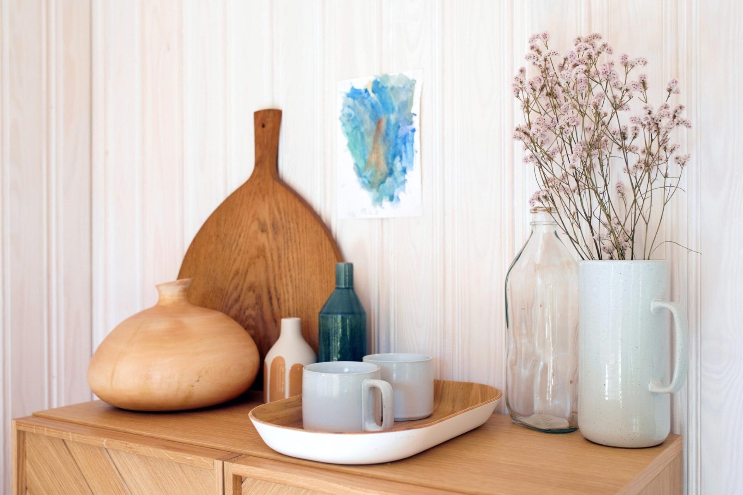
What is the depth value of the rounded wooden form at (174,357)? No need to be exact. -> 135 cm.
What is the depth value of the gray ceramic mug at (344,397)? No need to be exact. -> 116 cm.
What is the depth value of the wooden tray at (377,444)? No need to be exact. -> 109 cm.
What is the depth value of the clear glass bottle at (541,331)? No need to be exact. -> 126 cm.
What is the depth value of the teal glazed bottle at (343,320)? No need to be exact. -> 138 cm.
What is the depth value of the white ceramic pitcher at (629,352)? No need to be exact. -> 116 cm.
